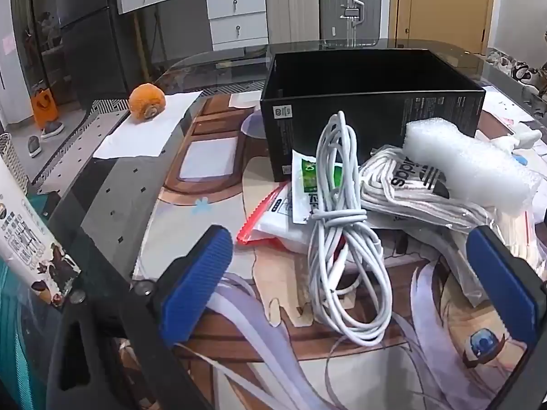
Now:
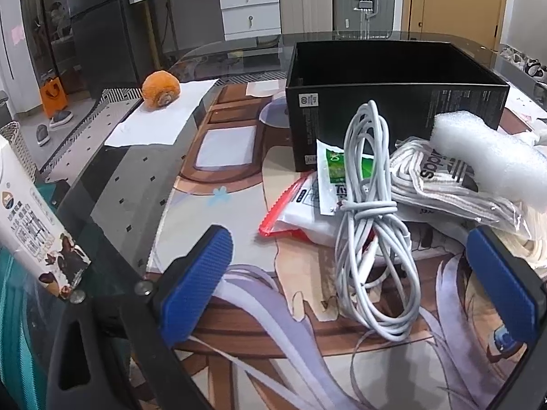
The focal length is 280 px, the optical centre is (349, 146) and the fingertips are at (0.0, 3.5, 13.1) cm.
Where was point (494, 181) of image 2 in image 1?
[465, 187]
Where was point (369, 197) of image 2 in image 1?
[338, 206]
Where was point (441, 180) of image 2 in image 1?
[412, 187]
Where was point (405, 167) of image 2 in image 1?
[377, 175]
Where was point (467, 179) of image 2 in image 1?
[439, 186]
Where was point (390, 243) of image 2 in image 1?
[360, 250]
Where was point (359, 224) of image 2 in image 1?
[329, 232]
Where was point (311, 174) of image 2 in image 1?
[286, 184]
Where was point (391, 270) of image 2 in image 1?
[364, 277]
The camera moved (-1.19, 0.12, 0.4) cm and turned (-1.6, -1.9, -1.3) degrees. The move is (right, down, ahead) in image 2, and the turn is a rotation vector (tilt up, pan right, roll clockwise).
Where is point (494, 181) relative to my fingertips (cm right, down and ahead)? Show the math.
In image 1: (465, 187)
Lens distortion: too large to triangulate
Depth by eye ≈ 13.9 cm
Right of the camera ≈ 8.0 cm
Down from the camera ≈ 1.9 cm
From the fingertips = (right, down, depth) - fingertips = (8.0, 1.9, 13.9) - (0.0, 3.5, 13.1) = (8.0, -1.6, 0.8) cm
If I closed now, would that point be between the fingertips? no
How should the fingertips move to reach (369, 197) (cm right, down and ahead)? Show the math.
In image 1: (338, 206)
Lens distortion: small
Without the rotation = (338, 206) rotated by (1.6, 1.9, 1.3) degrees = (346, 198)
Parallax in x = 346 - 369 = -23 px
Pixels from centre = 346 - 349 = -3 px
Depth = (focal length · move right - pixels from centre · move ahead) / parallax = (280 · (-1.19) - (-3) · 0.4) / (-23) = (-333.2 - (-1.2)) / (-23) = -332 / (-23) = 14.4 cm
Right of the camera = (x - centre x) · depth / focal length = (369 - 349) · 14.4 / 280 = 1.0 cm
Down from the camera = (y - centre y) · depth / focal length = (197 - 146) · 14.4 / 280 = 2.6 cm
From the fingertips = (right, down, depth) - fingertips = (1.0, 2.6, 14.4) - (0.0, 3.5, 13.1) = (1.0, -0.9, 1.3) cm
If I closed now, would that point be between the fingertips? maybe
